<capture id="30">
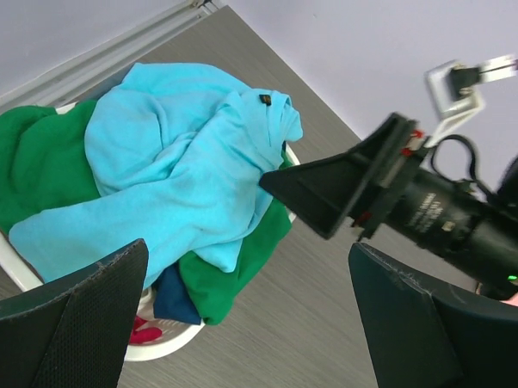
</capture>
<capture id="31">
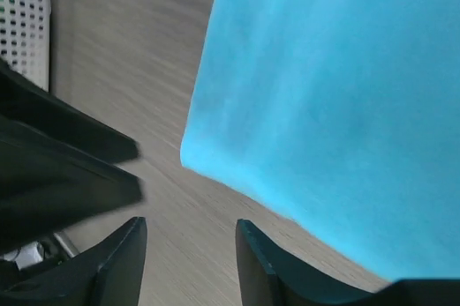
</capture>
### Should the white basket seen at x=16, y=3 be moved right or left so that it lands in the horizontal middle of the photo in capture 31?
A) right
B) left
A

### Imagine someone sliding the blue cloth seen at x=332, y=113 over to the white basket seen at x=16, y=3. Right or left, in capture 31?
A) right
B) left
B

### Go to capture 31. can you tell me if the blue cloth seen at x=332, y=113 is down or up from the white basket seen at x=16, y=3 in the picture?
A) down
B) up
A

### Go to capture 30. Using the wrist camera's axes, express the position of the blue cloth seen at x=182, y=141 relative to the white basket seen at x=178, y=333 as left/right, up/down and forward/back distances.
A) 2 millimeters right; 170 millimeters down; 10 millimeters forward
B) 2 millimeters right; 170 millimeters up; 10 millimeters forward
B

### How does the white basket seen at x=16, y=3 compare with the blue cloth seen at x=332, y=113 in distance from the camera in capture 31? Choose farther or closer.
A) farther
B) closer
A

